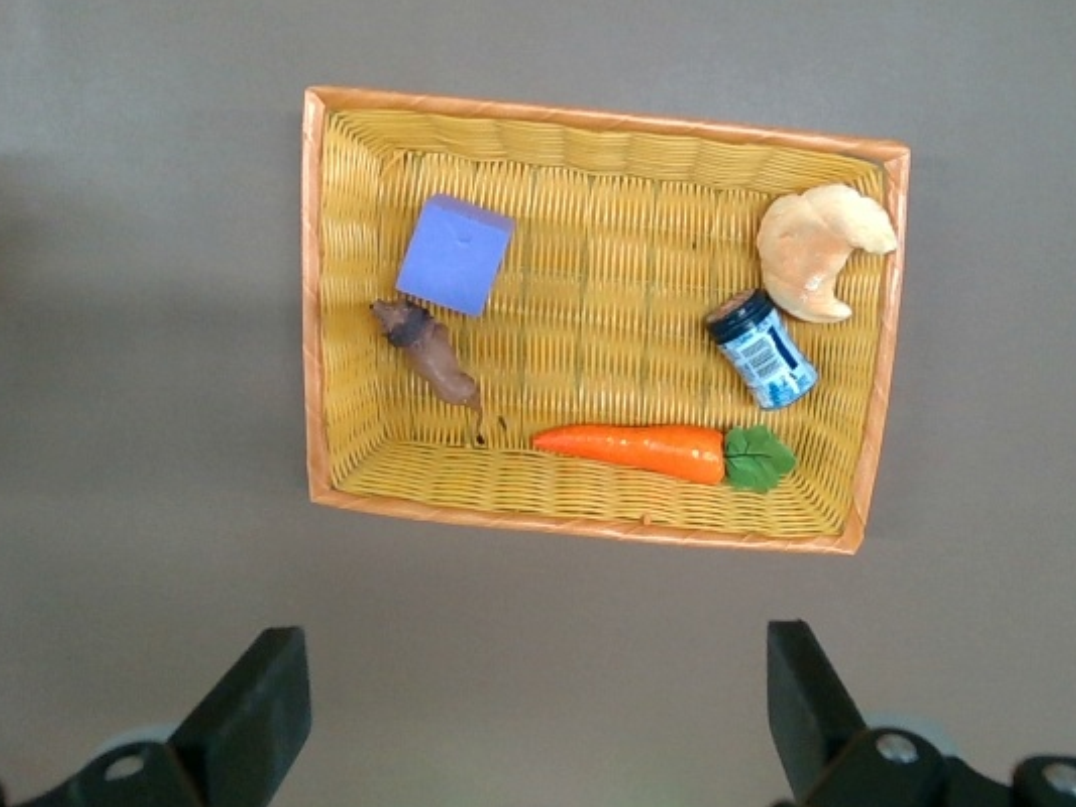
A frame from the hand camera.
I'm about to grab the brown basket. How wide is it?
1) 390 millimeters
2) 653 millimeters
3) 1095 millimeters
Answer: 1
